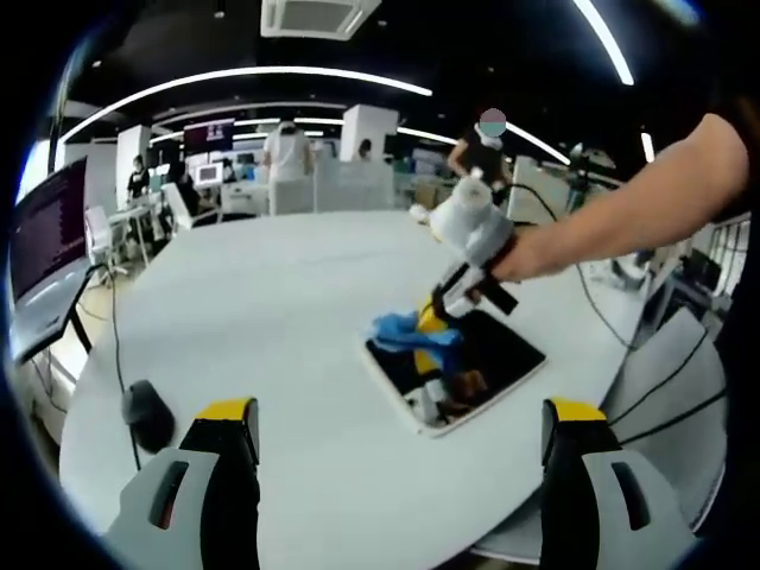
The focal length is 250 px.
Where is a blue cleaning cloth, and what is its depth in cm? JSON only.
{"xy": [394, 331], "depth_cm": 33.2}
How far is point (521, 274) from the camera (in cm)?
25.1
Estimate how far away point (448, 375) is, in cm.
28.7
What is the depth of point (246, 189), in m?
2.240
